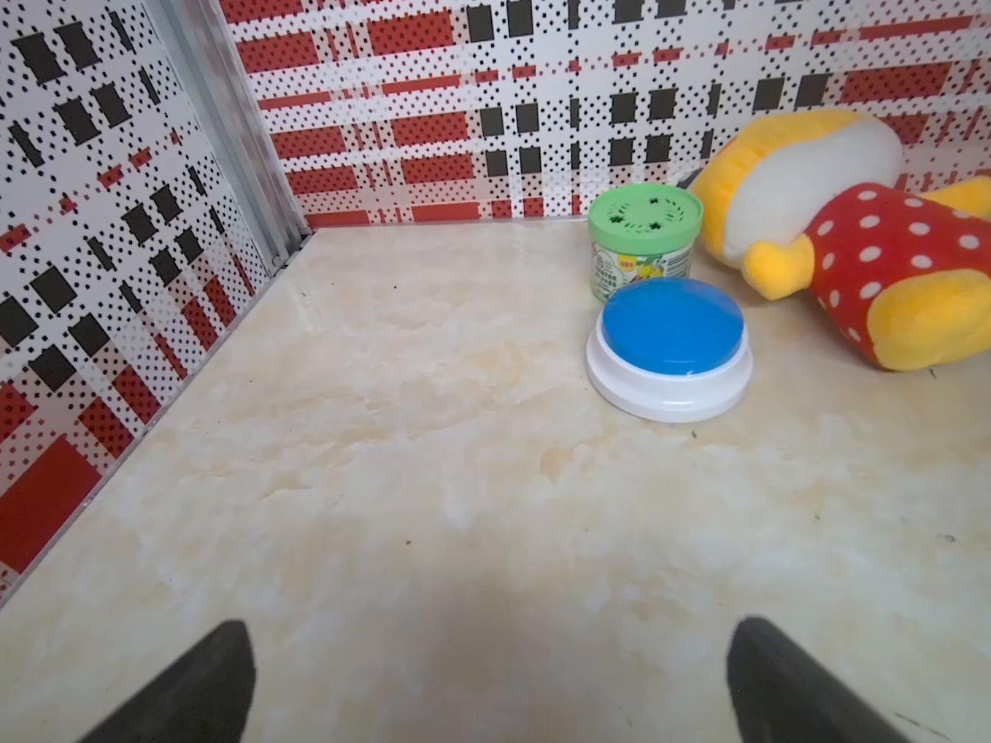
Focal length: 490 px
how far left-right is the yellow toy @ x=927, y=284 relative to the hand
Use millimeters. Approximately 194 millimeters right.
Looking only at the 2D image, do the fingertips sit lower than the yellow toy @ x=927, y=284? Yes.
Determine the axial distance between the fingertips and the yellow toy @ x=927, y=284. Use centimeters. Estimated 14.8 centimeters.
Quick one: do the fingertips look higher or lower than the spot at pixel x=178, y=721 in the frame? The fingertips are higher in the frame.
